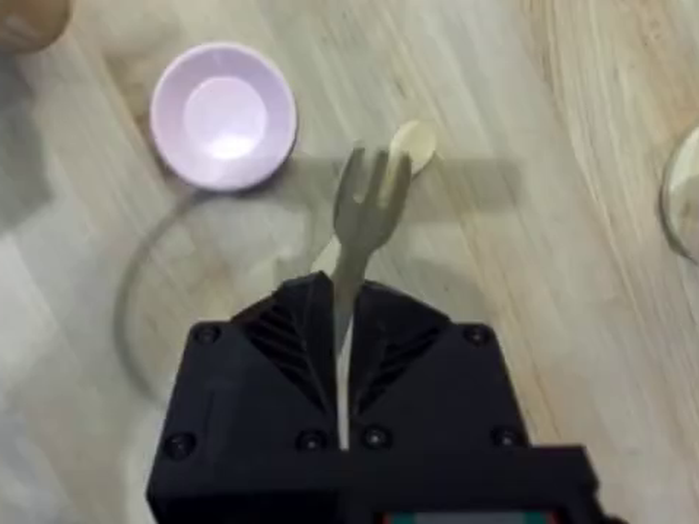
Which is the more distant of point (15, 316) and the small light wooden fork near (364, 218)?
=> Point (15, 316).
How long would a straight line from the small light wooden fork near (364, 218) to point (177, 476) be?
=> 120 millimetres.
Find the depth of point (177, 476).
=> 105 millimetres.
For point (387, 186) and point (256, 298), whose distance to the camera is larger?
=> Point (256, 298).
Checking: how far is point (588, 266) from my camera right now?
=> 334 millimetres.
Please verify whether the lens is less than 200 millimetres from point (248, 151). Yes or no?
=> No.
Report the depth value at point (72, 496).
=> 323 millimetres.
